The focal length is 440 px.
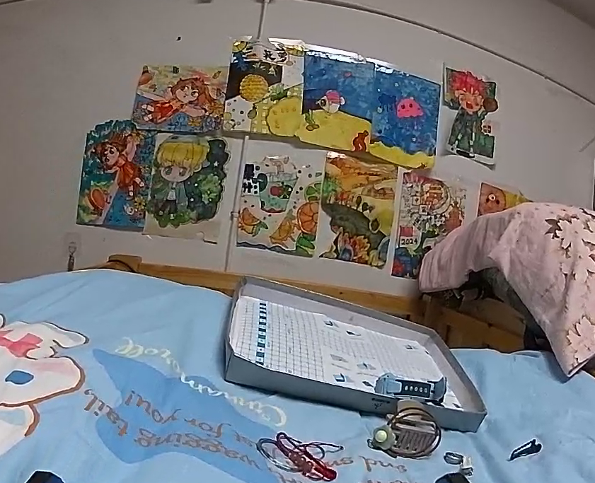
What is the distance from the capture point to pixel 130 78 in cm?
140.9

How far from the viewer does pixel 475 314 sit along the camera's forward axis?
124.0 centimetres

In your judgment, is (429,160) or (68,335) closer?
(68,335)

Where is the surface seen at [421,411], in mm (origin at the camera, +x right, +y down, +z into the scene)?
(141, 180, 444)

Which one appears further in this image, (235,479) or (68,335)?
(68,335)

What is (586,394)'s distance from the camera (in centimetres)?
60.1

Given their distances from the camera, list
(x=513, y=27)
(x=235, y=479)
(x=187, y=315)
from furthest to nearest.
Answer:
(x=513, y=27)
(x=187, y=315)
(x=235, y=479)

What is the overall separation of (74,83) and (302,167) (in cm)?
88.1

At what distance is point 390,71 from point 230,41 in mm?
573

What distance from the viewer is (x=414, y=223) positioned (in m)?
1.533

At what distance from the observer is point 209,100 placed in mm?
1442

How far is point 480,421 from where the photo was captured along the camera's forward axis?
0.507m

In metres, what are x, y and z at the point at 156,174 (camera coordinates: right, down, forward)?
(-0.467, -0.243, 1.423)

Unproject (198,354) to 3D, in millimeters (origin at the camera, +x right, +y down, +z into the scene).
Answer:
(-115, 130, 485)

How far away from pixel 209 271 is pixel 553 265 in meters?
1.046

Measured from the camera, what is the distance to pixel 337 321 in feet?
2.358

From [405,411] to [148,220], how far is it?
3.914 ft

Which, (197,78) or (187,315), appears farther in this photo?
(197,78)

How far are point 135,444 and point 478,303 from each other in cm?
116.2

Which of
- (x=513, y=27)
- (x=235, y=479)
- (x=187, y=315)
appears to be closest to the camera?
(x=235, y=479)

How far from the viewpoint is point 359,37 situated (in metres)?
1.505

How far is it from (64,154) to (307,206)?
873 millimetres

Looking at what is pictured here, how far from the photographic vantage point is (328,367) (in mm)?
558
